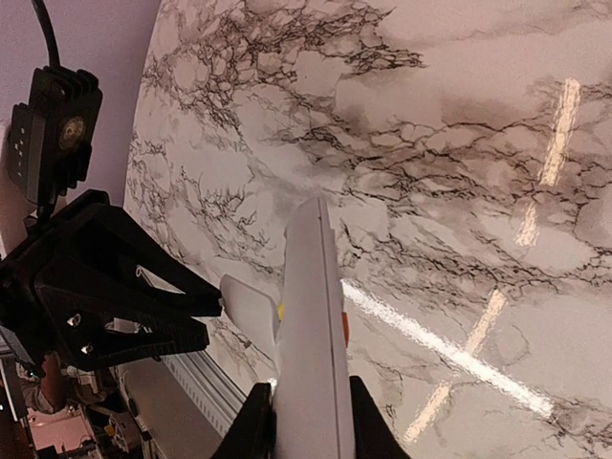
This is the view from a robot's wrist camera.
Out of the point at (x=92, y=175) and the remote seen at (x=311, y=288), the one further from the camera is the point at (x=92, y=175).
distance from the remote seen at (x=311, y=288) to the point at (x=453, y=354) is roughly 15.8 cm
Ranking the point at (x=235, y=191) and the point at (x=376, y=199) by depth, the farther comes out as the point at (x=235, y=191).
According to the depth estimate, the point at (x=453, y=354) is 19.8 cm from the camera.
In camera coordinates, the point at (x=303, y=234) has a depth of 12.8 cm.
